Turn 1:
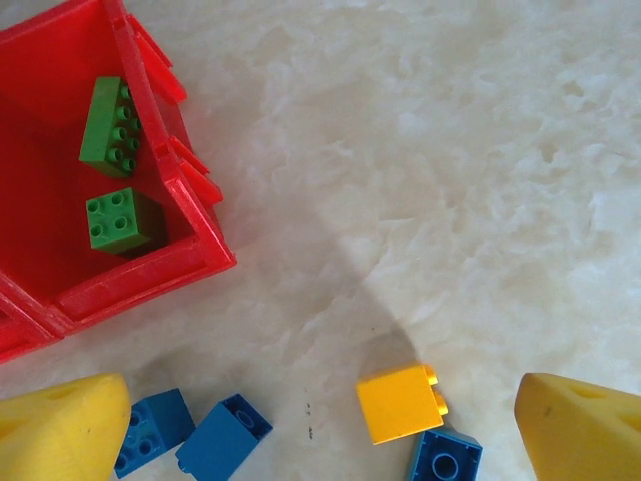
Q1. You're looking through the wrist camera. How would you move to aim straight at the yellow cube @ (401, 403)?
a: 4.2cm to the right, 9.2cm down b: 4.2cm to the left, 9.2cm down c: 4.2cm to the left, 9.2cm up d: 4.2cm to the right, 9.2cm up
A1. a

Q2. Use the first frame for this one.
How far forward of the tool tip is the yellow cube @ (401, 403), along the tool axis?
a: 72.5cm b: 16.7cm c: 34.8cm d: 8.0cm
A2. d

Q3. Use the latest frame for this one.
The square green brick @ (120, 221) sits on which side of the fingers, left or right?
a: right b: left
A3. b

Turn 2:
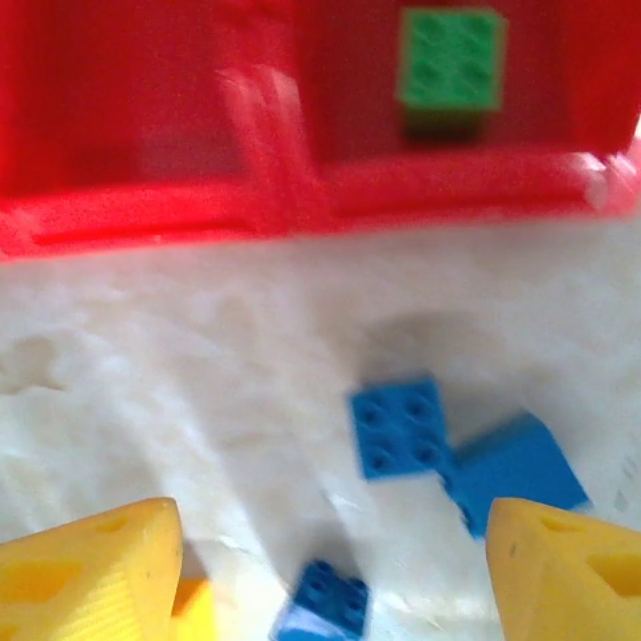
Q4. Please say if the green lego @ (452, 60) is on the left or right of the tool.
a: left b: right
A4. b

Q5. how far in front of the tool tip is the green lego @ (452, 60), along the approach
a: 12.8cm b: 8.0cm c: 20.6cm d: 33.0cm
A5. a

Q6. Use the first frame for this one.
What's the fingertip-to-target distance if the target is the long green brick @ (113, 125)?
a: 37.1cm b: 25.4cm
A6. b

